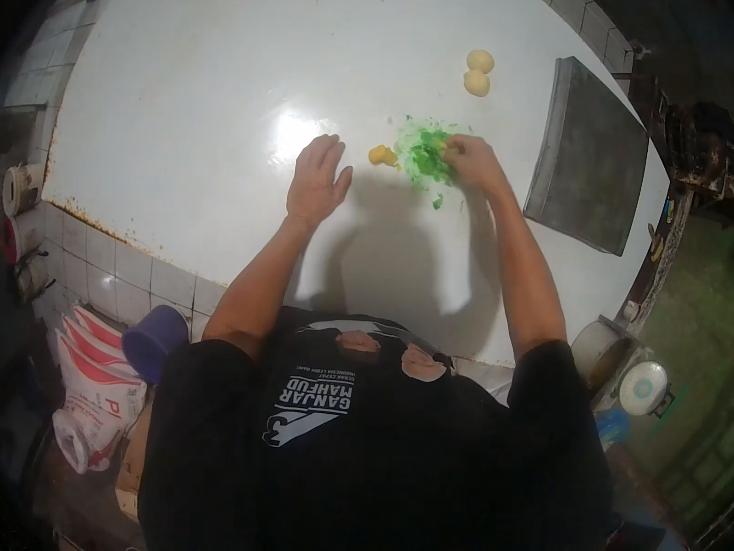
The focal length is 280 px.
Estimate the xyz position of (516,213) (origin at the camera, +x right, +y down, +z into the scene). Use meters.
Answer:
(0.222, -0.093, 0.372)

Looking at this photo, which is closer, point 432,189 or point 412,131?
point 412,131

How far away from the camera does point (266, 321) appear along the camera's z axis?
0.362 m

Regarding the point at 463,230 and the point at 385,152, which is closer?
the point at 385,152

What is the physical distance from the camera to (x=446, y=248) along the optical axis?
0.586m

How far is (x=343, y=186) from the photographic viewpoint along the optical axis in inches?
18.86

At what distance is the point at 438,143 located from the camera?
1.464 feet

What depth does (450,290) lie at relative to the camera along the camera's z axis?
63.0 cm

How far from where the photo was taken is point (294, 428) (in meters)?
0.188

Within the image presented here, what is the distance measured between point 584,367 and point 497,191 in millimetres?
723

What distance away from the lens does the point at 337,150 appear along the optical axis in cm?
45.8

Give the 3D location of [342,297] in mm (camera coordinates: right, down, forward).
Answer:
(-52, 46, 601)

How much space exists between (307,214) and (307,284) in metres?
0.162

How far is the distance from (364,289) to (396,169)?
25.6 centimetres

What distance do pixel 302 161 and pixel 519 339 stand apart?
0.448 meters

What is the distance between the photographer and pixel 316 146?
1.445 feet

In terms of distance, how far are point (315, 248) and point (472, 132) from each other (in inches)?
15.58

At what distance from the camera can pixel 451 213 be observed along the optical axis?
553mm

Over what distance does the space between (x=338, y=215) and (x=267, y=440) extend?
0.425m

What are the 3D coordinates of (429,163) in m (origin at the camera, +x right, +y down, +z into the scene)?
(0.117, -0.215, 0.503)
